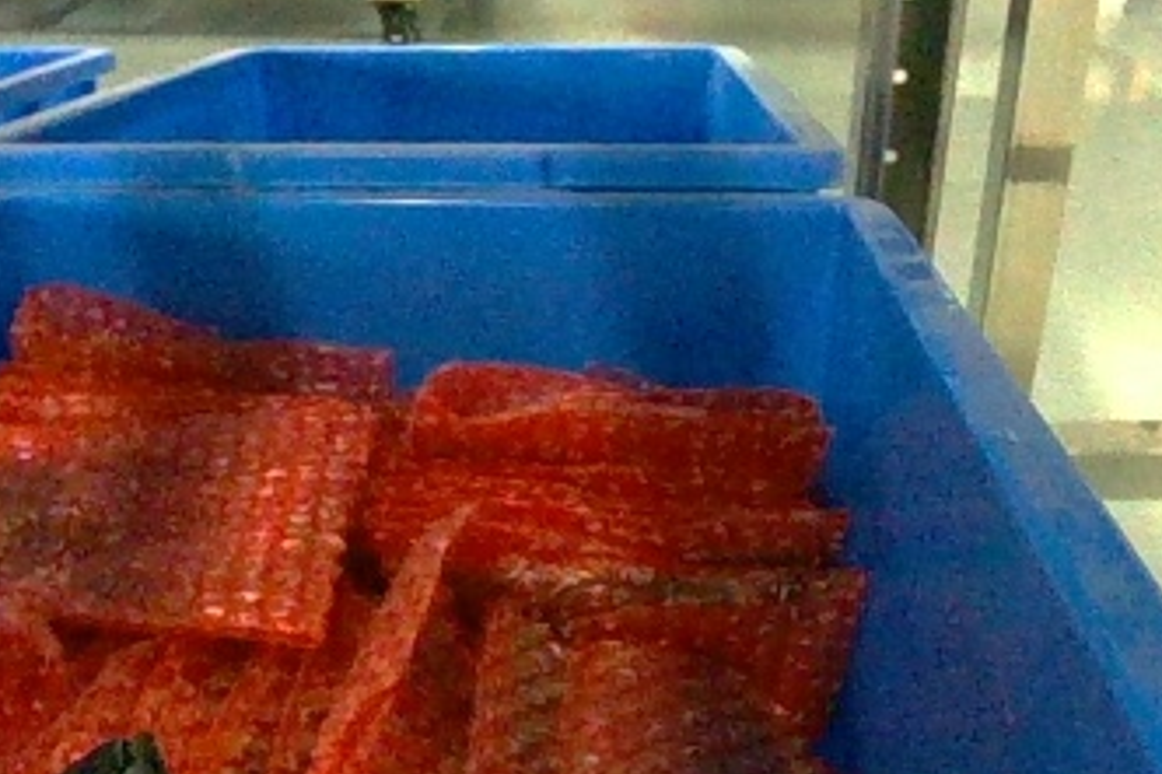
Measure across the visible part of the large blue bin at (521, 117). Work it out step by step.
Physical span ≈ 35.2 cm
Opposite edges: (33, 117), (810, 117)
Span in the image = 810 − 33 = 777 px
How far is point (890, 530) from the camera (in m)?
0.388
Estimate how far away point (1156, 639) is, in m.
0.219
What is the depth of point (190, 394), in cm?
48.5
